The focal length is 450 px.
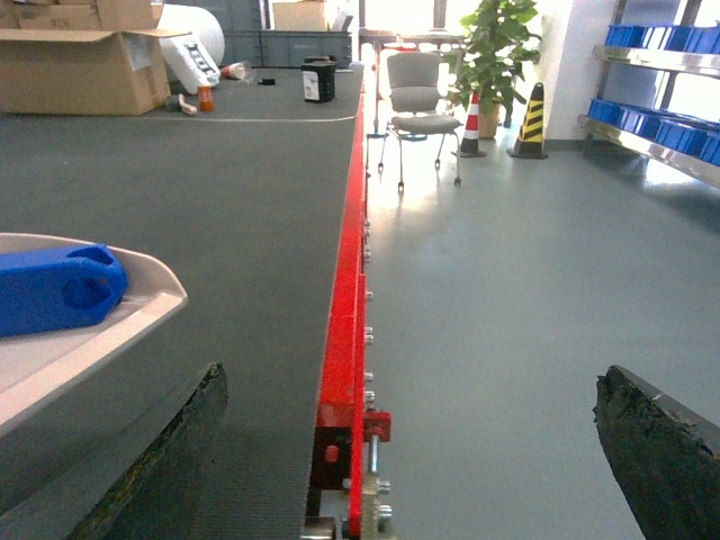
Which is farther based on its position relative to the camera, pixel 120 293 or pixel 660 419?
pixel 120 293

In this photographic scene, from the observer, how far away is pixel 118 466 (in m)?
0.067

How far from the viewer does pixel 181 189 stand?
866mm

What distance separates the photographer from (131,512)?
6.4 centimetres

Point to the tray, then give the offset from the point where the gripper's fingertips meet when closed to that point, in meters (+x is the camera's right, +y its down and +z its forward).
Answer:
[89,331], offset (-0.186, 0.011, 0.182)

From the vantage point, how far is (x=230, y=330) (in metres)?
0.474

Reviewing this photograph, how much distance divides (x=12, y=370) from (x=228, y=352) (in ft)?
0.655

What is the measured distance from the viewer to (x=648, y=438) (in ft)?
0.263

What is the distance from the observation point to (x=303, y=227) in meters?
0.714

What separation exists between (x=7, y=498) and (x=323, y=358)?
0.251m

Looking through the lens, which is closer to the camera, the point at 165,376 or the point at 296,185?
the point at 165,376

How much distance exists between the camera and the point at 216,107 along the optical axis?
1612 millimetres

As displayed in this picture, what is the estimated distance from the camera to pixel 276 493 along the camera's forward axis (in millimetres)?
313

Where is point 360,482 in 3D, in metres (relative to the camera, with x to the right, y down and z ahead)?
(-0.006, 0.139, 0.305)

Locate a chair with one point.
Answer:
(417, 96)

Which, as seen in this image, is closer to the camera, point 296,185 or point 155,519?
point 155,519

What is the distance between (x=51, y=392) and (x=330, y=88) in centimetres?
169.3

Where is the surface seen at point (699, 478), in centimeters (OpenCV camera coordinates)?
(5.2, 3.2, 7.0)
